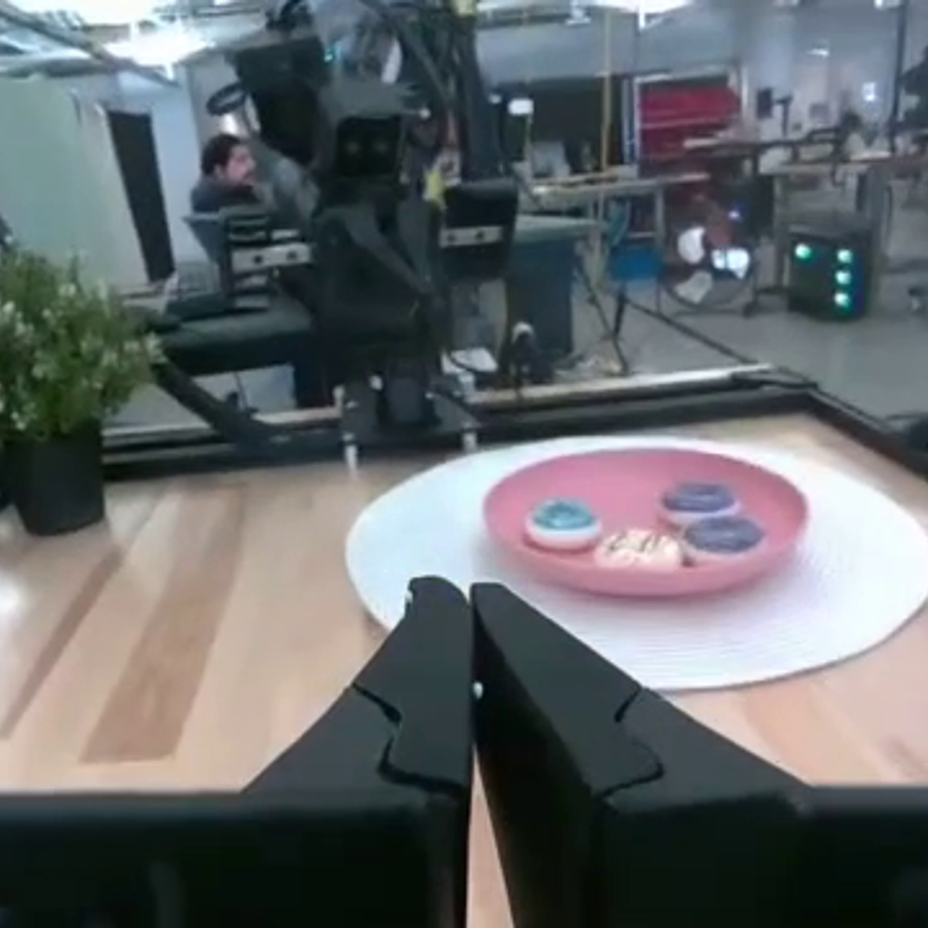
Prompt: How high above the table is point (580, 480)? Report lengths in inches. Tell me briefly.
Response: Its height is 0.8 inches.

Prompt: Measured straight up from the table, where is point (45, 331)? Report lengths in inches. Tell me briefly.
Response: It's 6.2 inches up.

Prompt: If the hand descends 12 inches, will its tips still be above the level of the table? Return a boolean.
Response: false

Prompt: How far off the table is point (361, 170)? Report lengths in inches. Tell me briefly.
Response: It's 9.5 inches up.

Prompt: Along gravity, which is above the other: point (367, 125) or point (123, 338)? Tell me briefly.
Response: It's point (367, 125).

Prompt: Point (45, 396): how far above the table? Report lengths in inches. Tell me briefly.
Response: Its height is 4.6 inches.

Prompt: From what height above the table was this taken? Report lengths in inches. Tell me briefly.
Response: It's 9.8 inches up.

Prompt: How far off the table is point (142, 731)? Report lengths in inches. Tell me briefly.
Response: Its height is 0.0 inches.

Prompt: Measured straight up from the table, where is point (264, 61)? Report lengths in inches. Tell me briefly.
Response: Its height is 12.1 inches.

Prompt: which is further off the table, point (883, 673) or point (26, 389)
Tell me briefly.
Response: It's point (26, 389).

